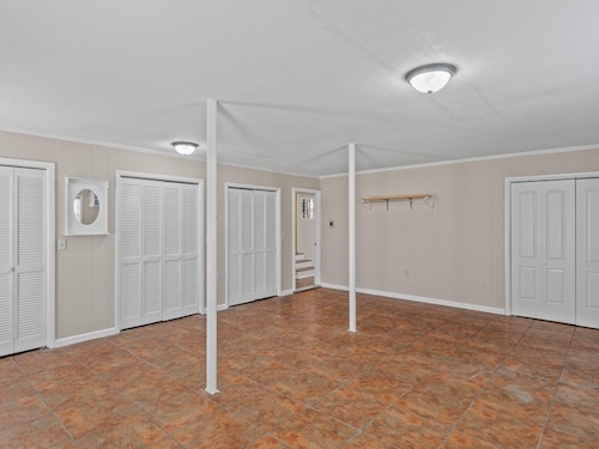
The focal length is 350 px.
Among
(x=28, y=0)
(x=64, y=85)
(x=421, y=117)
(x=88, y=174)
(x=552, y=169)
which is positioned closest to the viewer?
(x=28, y=0)

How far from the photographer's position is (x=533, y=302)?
218 inches

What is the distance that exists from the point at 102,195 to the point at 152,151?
0.97 metres

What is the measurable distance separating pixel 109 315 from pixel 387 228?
5.05m

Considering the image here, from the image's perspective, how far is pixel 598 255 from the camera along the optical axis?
507cm

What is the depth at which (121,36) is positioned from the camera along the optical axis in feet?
6.39

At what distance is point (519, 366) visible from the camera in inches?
146

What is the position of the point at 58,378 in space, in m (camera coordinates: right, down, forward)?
(-2.33, 1.48, 3.29)

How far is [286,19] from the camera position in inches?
71.7

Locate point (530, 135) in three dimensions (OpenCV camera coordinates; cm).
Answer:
(289, -112, 448)

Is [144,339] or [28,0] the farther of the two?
[144,339]

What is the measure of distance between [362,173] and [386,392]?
4953 millimetres

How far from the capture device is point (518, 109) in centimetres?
342

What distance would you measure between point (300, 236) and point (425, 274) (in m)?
3.54

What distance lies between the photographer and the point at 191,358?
3.85m

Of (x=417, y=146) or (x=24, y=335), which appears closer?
(x=24, y=335)

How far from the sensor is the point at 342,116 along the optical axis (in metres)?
3.58

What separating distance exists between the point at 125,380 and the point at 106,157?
2.86 meters

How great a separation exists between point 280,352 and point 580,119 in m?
4.09

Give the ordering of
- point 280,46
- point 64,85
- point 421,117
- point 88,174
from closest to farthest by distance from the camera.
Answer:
point 280,46 < point 64,85 < point 421,117 < point 88,174

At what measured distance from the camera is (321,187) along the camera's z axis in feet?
26.3

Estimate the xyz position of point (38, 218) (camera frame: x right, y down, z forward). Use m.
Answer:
(-3.08, -0.07, 3.99)

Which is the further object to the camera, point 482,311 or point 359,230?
point 359,230
